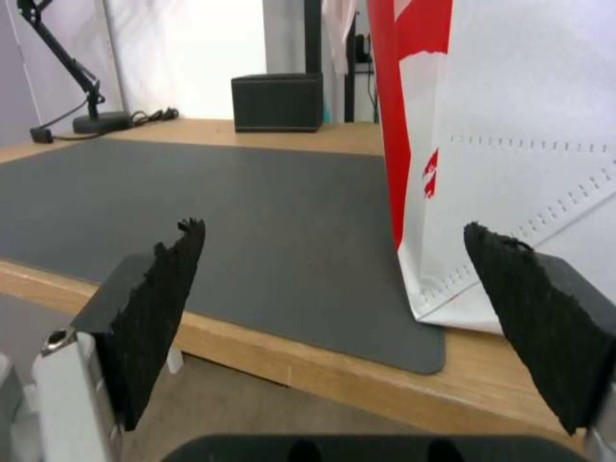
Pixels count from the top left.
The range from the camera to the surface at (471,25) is 7 inches.
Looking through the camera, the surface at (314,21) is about 36 inches away.
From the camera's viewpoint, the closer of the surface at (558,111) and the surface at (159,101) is the surface at (558,111).
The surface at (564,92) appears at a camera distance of 7 inches.
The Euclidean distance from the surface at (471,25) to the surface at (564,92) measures 2 inches.
